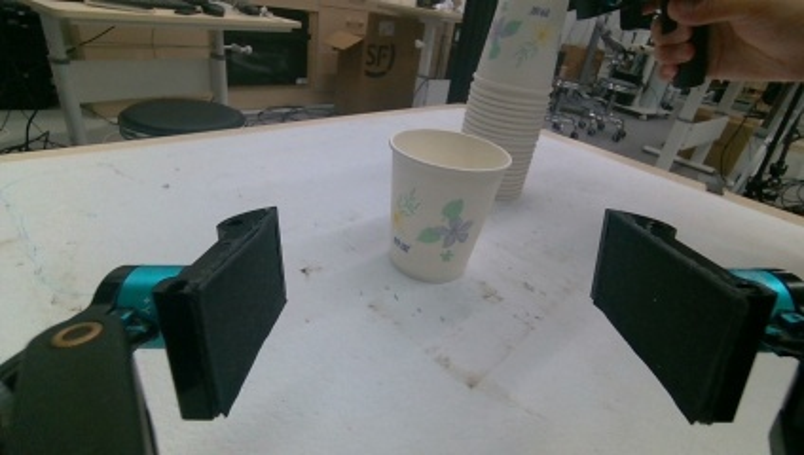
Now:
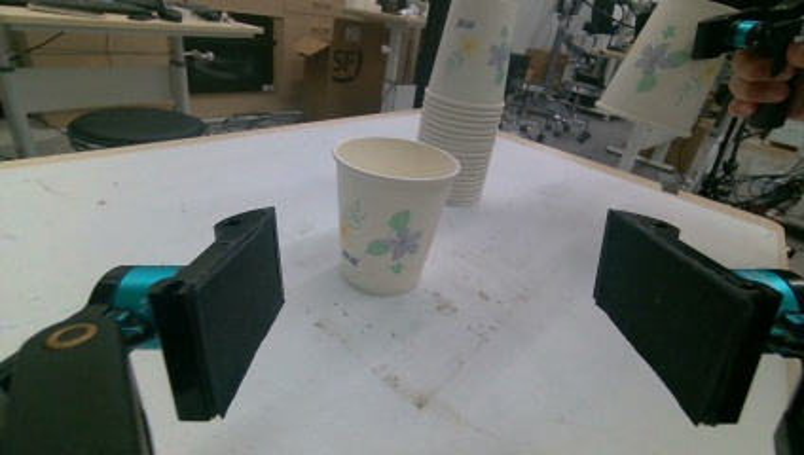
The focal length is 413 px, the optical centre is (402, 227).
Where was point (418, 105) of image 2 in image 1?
[454, 99]
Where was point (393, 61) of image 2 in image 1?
[426, 56]
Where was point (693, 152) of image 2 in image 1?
[736, 154]
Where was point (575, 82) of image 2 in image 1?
[612, 79]
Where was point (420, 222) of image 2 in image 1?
[471, 212]
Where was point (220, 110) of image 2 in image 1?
[256, 103]
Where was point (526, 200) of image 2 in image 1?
[567, 195]
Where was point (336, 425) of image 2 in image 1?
[394, 398]
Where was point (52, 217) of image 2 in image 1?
[124, 198]
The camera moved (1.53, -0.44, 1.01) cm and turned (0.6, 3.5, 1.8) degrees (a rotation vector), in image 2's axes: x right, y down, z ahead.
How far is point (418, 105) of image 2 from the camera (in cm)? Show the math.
Match in image 1: (454, 99)
Lens distortion: small
Without the rotation = (454, 99) rotated by (-0.6, -3.5, -1.8) degrees = (424, 103)
Shift in x = 424 - 418 = 6 px, too small to triangulate
Depth ≈ 152.5 cm
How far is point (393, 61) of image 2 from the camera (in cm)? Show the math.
Match in image 1: (426, 56)
Lens distortion: small
Without the rotation = (426, 56) rotated by (-0.6, -3.5, -1.8) degrees = (395, 61)
Shift in x = 395 - 393 = 2 px, too small to triangulate
Depth ≈ 238.8 cm
